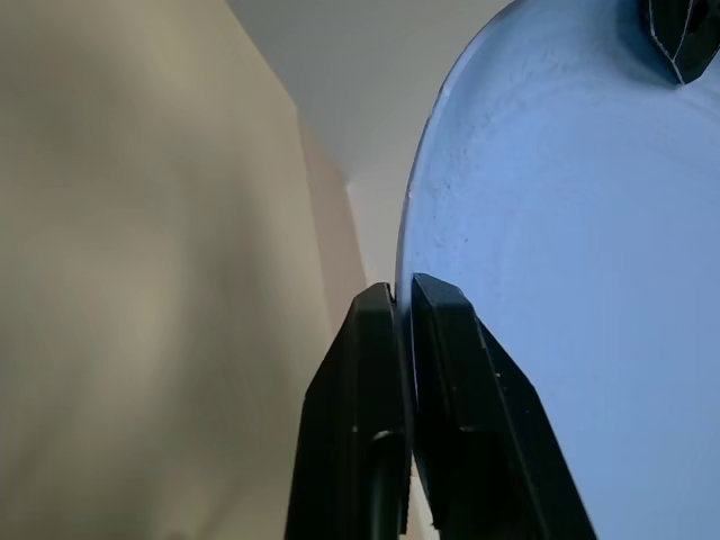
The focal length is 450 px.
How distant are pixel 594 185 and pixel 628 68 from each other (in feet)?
0.133

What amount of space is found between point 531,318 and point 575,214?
0.036 m

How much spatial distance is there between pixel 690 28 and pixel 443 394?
0.499ft

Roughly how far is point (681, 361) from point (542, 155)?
7.2 cm

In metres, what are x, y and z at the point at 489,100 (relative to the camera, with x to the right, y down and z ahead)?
(0.035, -0.044, 0.115)

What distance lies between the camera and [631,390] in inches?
4.75

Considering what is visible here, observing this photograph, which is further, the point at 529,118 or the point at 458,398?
the point at 529,118

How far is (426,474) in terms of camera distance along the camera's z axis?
0.234ft

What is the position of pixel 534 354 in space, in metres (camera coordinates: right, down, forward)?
(0.047, 0.022, 0.115)

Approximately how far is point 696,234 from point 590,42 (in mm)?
72

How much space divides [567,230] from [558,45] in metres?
0.052

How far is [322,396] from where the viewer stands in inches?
2.65

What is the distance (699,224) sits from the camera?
0.477 ft

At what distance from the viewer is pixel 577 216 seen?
130 mm

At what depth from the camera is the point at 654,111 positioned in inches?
5.66

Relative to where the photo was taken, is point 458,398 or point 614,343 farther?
point 614,343

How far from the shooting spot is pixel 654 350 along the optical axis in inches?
4.98

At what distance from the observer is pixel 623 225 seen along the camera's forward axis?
0.444 feet

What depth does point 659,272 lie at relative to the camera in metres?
0.136

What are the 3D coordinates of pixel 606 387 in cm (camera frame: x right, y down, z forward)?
(6.8, 3.2, 11.9)
